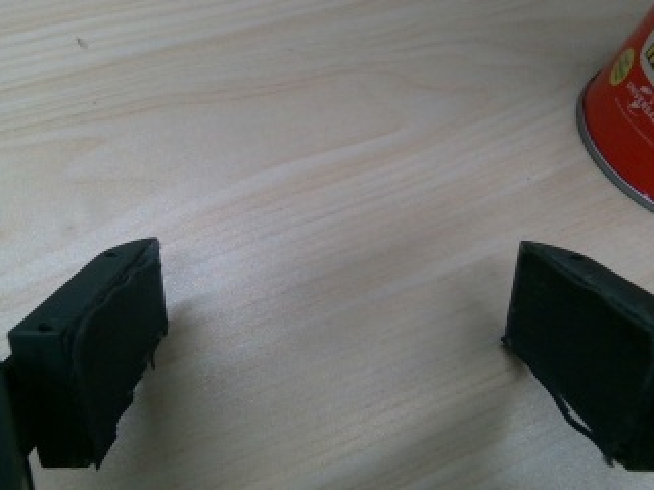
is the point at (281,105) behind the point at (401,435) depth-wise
yes

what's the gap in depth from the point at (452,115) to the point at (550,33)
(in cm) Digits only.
2.2

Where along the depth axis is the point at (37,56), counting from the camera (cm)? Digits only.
14.1

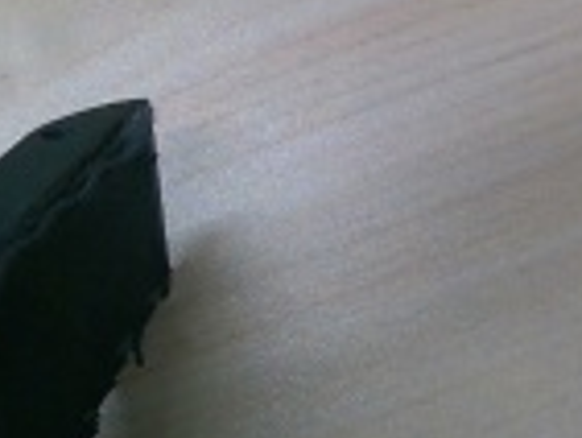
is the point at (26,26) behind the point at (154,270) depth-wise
yes

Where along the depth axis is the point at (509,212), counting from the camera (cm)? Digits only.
10.4

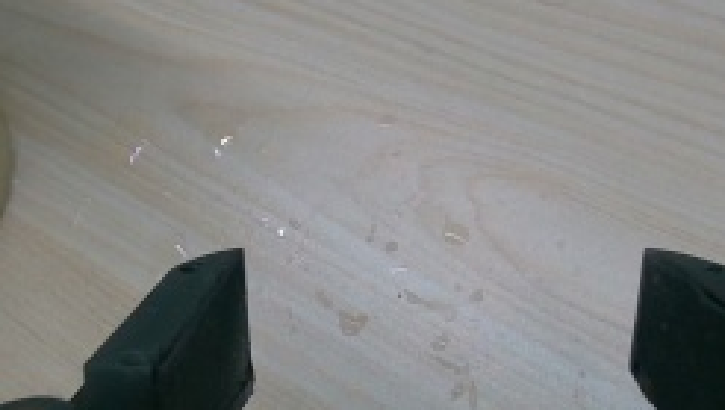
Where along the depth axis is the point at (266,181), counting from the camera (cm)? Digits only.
17.3

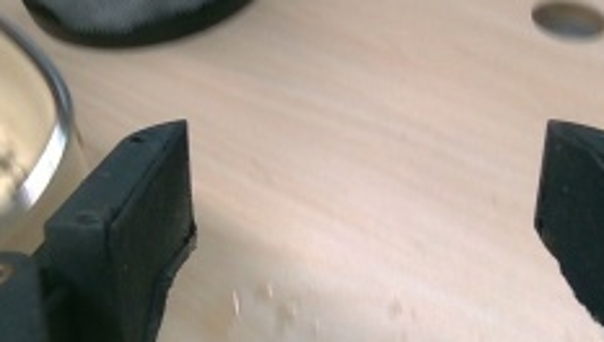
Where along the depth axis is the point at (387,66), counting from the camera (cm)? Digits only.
35.2

